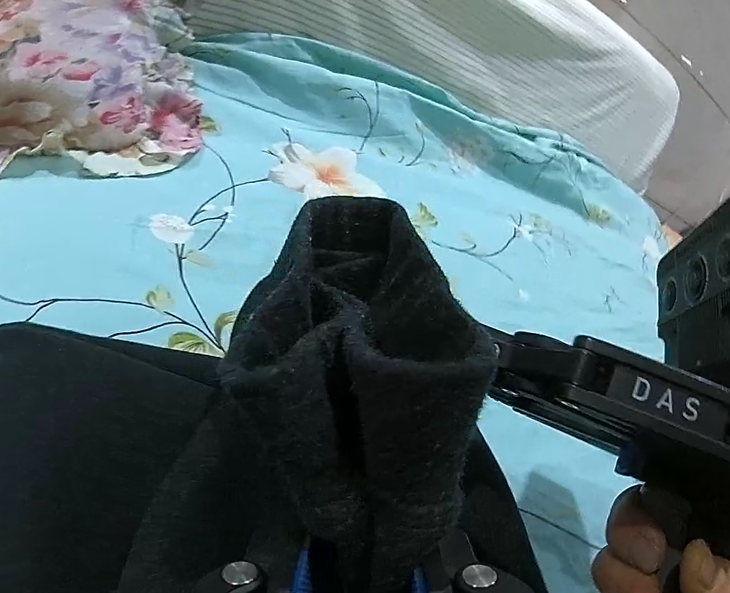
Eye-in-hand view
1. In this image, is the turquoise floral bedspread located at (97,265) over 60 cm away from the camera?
No
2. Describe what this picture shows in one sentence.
A gripper holds a folded piece of black cloth over a light blue floral bedspread, with a hand and a black device marked DAS at the right.
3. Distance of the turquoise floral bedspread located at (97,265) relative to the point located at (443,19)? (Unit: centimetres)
50.1 cm
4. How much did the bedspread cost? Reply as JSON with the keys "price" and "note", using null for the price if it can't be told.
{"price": null, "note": "The price can't be told from the photo."}
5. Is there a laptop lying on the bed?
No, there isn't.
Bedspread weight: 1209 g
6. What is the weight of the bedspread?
1209 g
